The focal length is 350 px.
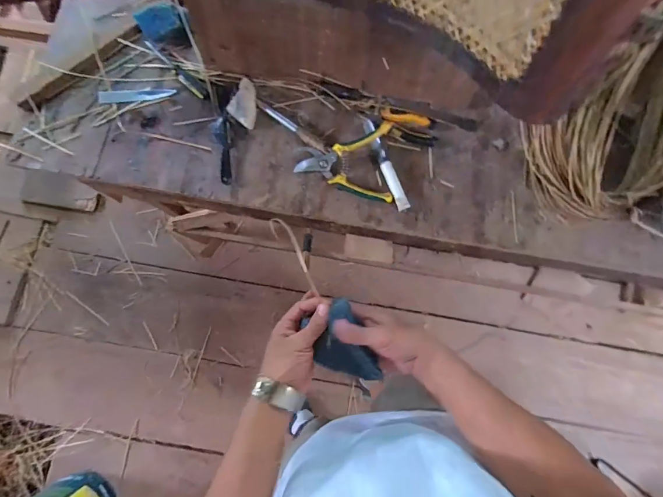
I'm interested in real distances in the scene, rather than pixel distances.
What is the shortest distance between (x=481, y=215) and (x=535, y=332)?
2.971 ft

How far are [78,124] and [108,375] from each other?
3.148ft

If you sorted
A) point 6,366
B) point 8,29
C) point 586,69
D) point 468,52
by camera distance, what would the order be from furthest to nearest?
point 6,366, point 8,29, point 468,52, point 586,69

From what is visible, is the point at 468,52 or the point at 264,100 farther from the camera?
the point at 264,100

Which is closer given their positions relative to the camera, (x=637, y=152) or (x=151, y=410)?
(x=637, y=152)

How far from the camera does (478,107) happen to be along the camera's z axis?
2.263ft

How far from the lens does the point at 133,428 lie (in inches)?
48.10

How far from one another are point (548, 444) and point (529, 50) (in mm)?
415

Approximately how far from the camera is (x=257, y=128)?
0.671 metres

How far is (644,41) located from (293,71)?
0.565 metres

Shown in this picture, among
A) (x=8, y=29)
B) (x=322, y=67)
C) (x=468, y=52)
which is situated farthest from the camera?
(x=8, y=29)

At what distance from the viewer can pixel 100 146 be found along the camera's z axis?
2.125ft

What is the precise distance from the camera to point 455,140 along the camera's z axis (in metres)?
0.680

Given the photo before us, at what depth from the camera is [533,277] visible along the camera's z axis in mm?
1308

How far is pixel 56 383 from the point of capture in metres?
1.226

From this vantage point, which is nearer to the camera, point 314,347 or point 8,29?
point 314,347

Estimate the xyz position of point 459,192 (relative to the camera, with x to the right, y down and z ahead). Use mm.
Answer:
(243, -106, 661)

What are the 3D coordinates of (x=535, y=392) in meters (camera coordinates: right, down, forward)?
(0.764, 0.539, 1.299)

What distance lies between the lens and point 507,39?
401 mm

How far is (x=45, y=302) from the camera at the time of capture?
1.267 metres

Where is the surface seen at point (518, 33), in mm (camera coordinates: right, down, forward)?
(209, -240, 388)

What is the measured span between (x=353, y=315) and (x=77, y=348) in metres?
1.242

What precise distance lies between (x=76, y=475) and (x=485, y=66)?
5.274 feet
